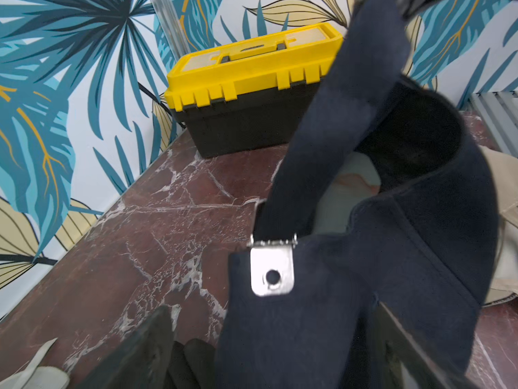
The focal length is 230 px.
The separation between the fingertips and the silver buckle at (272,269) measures 0.024 metres.
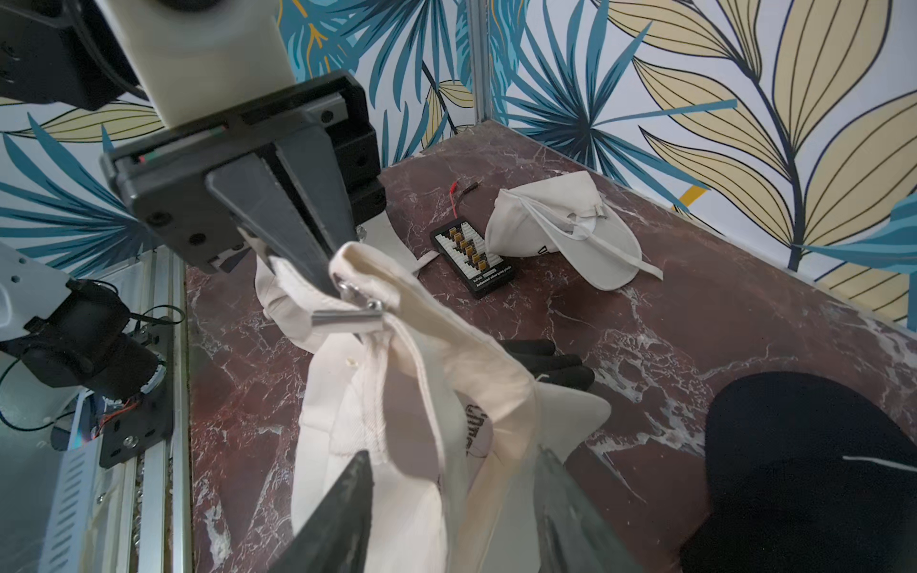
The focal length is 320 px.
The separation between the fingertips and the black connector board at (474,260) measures 0.384 metres.
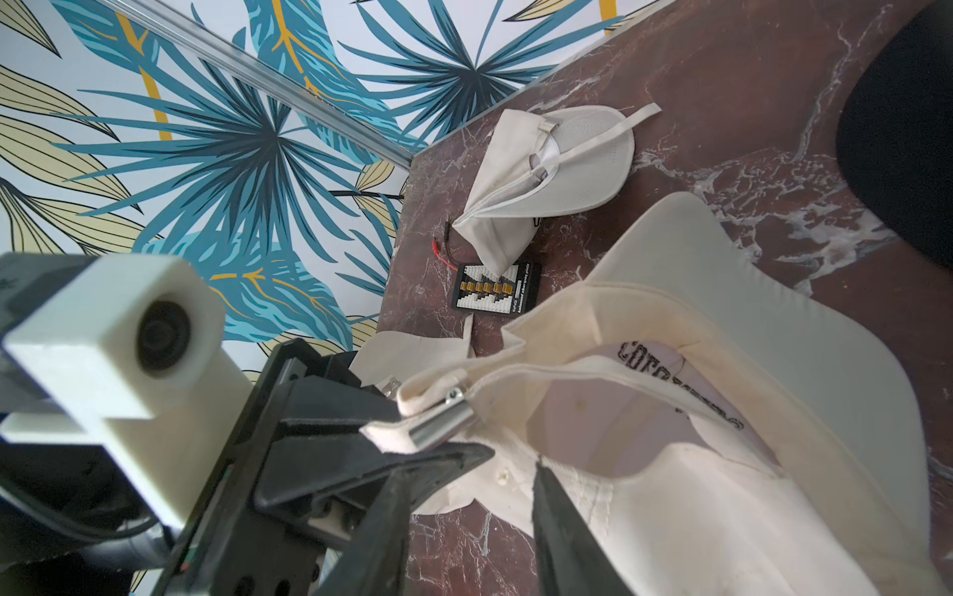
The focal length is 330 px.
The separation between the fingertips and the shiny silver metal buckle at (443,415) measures 0.023 metres.
